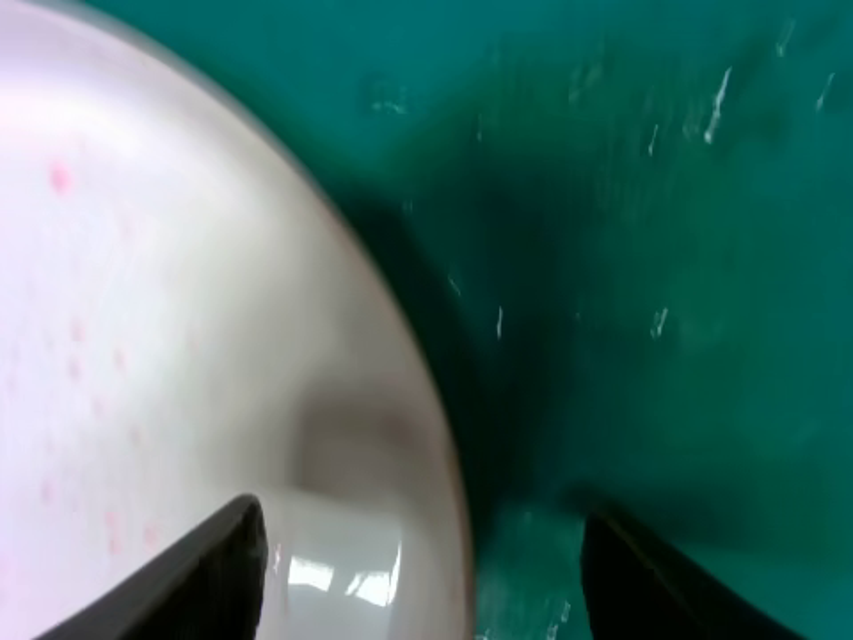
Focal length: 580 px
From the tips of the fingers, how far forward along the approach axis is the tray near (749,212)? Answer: approx. 2.0 centimeters
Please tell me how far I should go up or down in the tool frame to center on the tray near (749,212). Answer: up: 4.8 centimeters
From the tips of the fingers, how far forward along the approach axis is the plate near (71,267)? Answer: approx. 3.0 centimeters
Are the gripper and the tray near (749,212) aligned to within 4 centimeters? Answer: no
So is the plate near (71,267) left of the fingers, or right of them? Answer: left
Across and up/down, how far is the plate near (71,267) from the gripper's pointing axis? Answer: left: 6.6 centimeters, up: 3.5 centimeters
